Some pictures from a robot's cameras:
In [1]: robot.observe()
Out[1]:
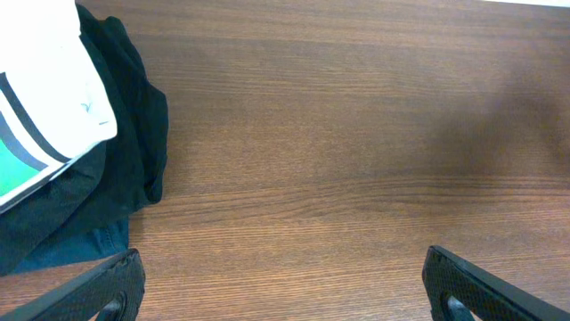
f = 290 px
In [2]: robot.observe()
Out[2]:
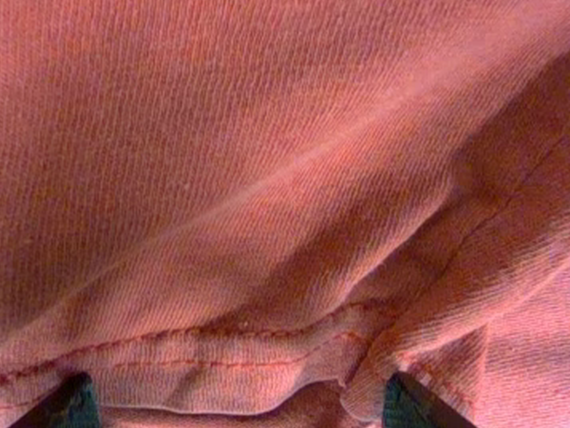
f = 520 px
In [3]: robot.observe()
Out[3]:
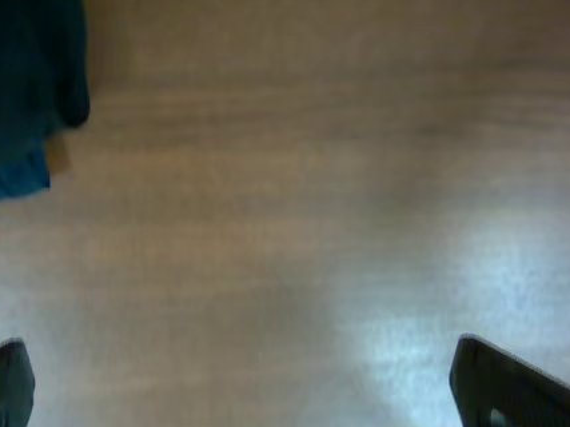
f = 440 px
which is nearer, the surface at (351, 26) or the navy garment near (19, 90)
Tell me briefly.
the navy garment near (19, 90)
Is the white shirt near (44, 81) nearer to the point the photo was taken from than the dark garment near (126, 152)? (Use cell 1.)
yes
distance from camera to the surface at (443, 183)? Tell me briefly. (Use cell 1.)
Approximately 36.4 centimetres.
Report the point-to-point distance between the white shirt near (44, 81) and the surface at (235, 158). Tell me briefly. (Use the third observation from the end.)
roughly 19.0 centimetres
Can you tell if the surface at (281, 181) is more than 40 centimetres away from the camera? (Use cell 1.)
no
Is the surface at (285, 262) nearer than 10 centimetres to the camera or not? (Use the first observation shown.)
no
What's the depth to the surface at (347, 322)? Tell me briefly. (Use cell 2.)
Depth: 9.8 centimetres.
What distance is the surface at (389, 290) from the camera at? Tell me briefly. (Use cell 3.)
I'd say 32.5 centimetres.
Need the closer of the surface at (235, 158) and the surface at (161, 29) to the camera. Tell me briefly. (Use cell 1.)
Should be the surface at (235, 158).
